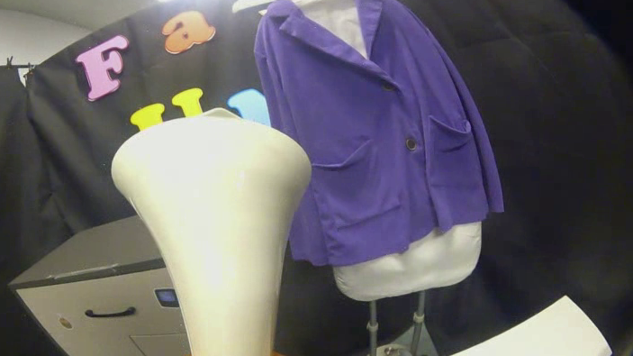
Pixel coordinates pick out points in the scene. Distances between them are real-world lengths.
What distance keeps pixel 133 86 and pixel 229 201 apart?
1164mm

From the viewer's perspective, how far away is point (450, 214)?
0.510 meters

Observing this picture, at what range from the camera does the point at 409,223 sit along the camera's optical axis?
20.05 inches

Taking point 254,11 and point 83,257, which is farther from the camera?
point 254,11

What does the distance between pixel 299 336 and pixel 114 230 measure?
3.127 ft

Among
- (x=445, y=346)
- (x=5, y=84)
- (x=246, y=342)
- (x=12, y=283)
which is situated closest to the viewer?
(x=246, y=342)

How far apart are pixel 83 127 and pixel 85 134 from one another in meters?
0.040

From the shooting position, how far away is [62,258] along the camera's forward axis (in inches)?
15.48

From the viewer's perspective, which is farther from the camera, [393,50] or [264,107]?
[264,107]

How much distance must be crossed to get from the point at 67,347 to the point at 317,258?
0.569 meters

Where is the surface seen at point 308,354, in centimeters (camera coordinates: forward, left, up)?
(111.4, -1.6, -89.6)

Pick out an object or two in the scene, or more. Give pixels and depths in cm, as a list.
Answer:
- metal stand (389, 345): 96.9 cm
- purple jacket (375, 129): 51.7 cm
- pale mannequin torso (411, 264): 52.6 cm
- grey cabinet (96, 300): 32.3 cm

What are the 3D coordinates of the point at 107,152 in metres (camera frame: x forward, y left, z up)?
(0.944, 0.792, 0.151)

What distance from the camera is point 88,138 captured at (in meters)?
0.915

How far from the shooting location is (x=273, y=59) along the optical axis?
19.97 inches

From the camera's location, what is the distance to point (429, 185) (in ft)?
1.650

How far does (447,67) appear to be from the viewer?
501 millimetres

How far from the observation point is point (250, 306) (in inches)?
4.20
